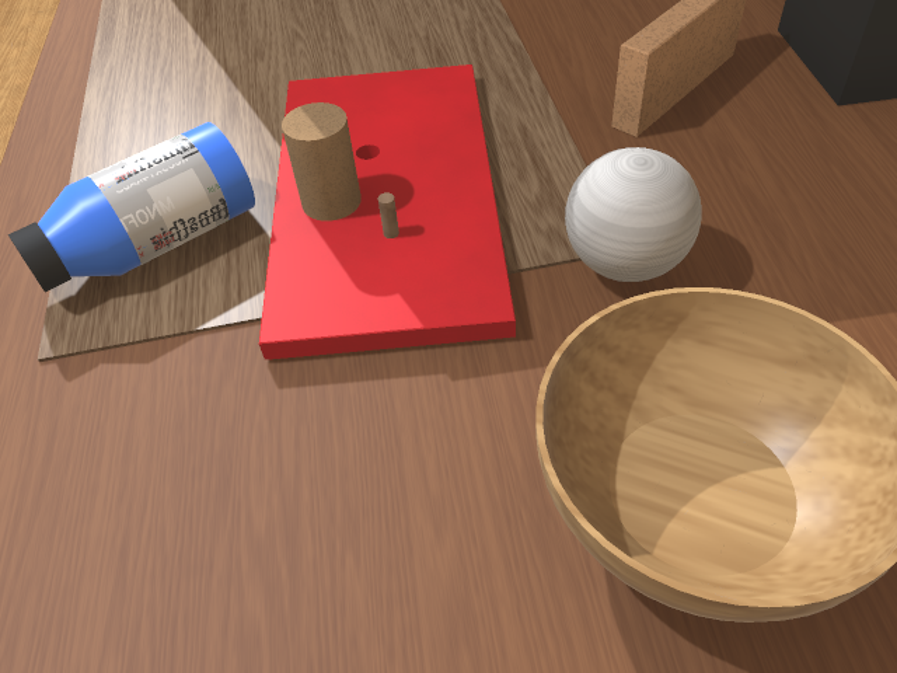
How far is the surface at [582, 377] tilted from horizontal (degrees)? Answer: 64
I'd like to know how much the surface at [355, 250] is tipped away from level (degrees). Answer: 0
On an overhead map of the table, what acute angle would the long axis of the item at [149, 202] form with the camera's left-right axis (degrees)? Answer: 39
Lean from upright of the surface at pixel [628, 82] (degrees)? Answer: 0
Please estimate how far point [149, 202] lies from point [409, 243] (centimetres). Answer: 12
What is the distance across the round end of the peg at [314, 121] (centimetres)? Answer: 3
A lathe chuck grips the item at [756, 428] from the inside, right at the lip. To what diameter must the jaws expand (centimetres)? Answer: 12
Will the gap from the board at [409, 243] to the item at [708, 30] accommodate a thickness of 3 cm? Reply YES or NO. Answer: YES
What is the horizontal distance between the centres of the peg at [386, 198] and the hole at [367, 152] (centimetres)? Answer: 7
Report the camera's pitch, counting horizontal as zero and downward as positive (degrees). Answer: 49
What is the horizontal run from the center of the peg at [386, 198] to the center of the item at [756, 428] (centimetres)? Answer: 18
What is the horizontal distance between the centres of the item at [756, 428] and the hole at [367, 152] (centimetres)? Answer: 25
